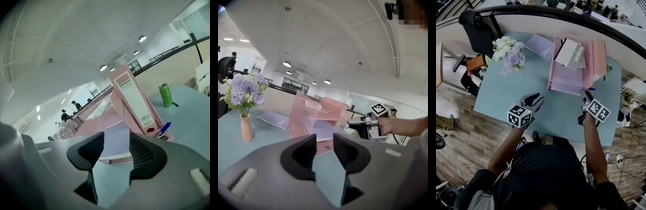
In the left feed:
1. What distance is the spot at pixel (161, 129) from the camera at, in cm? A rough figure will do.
16 centimetres
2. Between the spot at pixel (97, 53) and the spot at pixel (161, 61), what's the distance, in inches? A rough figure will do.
172 inches
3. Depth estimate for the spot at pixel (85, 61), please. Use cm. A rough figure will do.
345 centimetres
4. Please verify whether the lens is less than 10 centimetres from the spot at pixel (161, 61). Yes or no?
no
